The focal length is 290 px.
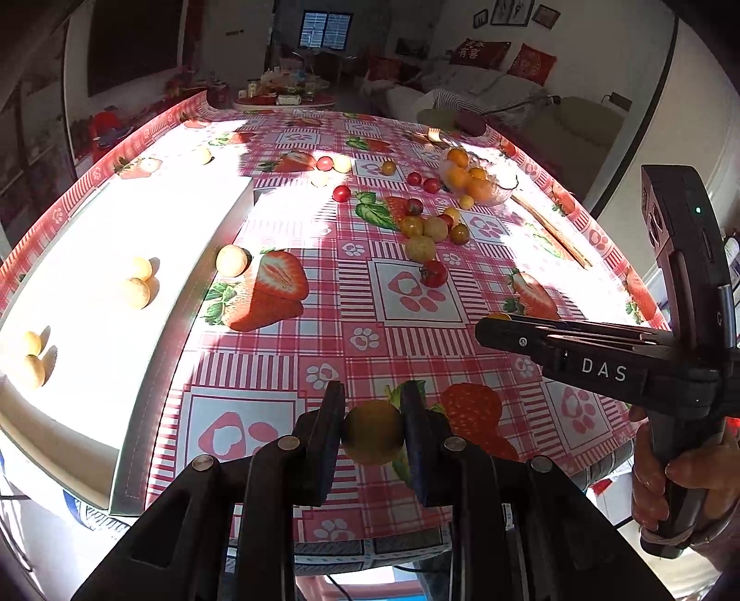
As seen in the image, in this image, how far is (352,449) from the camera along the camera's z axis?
10.0 centimetres

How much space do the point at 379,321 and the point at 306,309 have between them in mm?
52

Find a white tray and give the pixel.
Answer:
(116,287)

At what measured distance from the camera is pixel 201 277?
171 mm

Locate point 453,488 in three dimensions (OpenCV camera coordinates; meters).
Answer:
(0.022, 0.047, 0.066)

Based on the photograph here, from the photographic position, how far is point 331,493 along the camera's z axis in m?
0.12

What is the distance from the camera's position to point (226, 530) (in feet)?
0.17

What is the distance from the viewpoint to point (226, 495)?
62 mm

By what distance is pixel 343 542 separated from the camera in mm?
107

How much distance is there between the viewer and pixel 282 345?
0.575 ft

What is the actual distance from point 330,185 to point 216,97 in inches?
156.26

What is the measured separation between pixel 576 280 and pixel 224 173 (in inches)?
19.35

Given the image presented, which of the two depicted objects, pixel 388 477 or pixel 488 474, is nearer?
pixel 488 474

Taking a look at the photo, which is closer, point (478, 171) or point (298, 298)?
point (298, 298)

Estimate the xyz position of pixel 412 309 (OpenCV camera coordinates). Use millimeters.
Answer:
(30, -5, 216)

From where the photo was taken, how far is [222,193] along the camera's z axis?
0.24 metres

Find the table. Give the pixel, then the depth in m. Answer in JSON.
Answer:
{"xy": [432, 343], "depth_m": 0.200}

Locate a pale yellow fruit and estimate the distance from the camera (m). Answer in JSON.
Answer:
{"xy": [373, 432], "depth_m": 0.098}

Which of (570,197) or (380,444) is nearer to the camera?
(380,444)

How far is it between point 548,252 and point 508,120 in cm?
162.9
